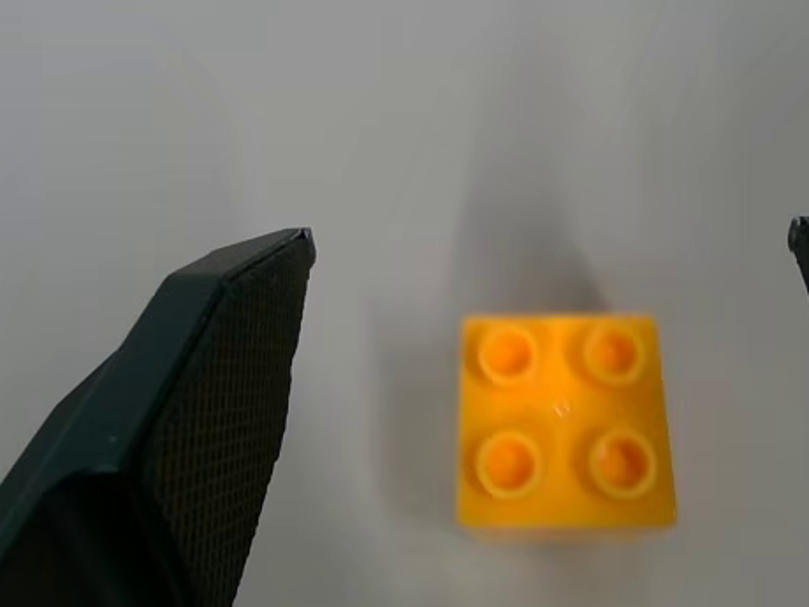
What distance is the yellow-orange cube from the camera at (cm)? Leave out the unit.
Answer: 11.5
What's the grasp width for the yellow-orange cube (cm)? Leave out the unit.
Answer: 3.4
